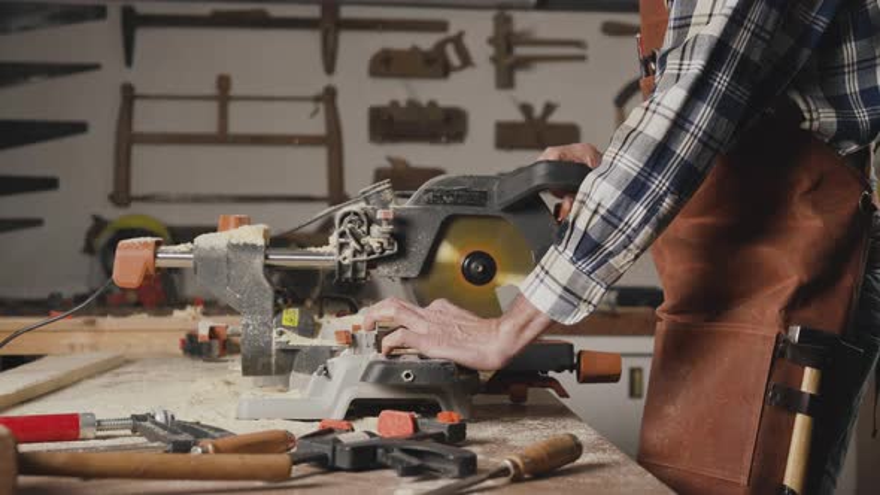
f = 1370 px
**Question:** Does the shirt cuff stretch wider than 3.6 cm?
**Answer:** yes

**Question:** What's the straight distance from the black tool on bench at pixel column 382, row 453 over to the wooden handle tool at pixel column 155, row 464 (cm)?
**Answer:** approx. 25 cm

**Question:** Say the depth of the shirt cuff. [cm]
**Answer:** approx. 163 cm

